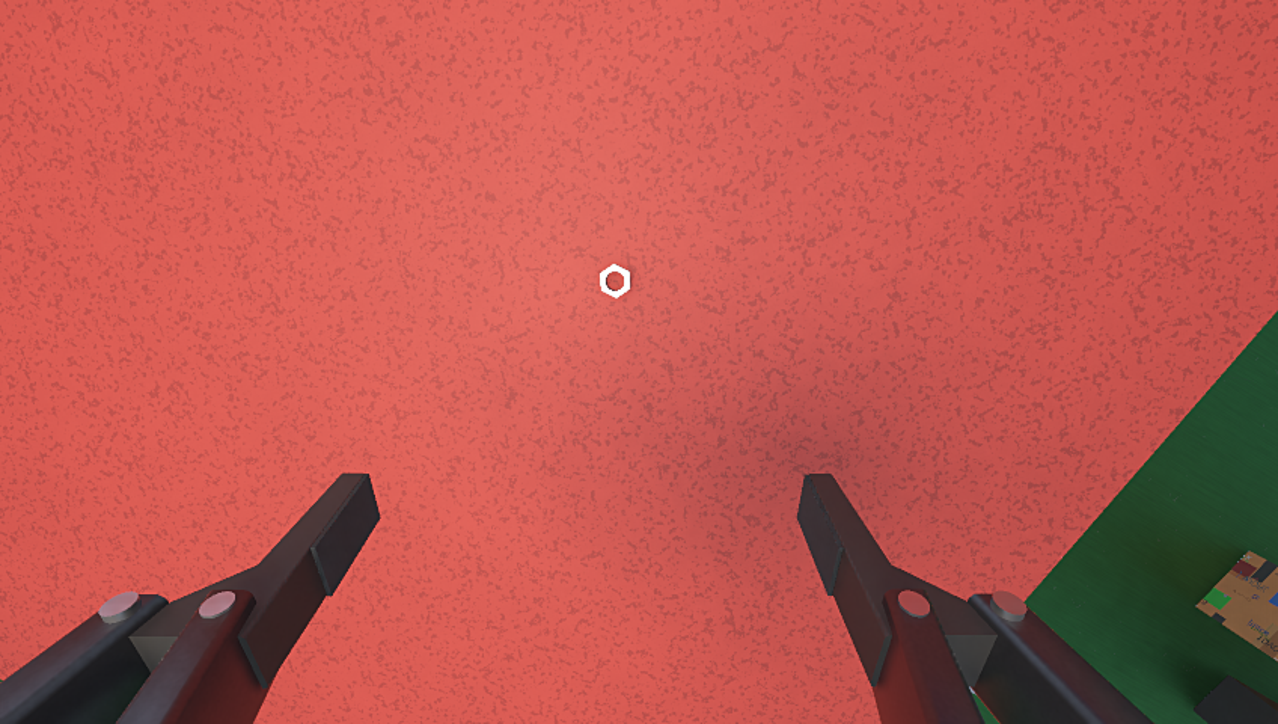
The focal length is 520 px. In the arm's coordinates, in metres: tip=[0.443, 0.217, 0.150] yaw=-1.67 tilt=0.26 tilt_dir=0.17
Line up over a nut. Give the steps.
Nut: at (605, 281)
Where the gripper would land: (631, 370)
Gap right in the image ≈ -0.012 m
Gap up in the image ≈ 0.042 m
Image right, in the arm's axes = (cos(yaw), sin(yaw)) = (cos(-1.67), sin(-1.67)) = (-0.099, -0.995)
Image up, in the arm's axes = (-sin(yaw), cos(yaw)) = (0.995, -0.099)
Move = gap right × image right + gap up × image up = -0.012 × (-0.099, -0.995) + 0.042 × (0.995, -0.099) = (0.043, 0.008) m
Target = tip + move = (0.443, 0.217) + (0.043, 0.008) = (0.486, 0.225) m
Length of the move = √(0.043² + 0.008²) = 0.044 m
Lined up to begin with (within 0.02 m)? 0.044 ≥ 0.02, so no
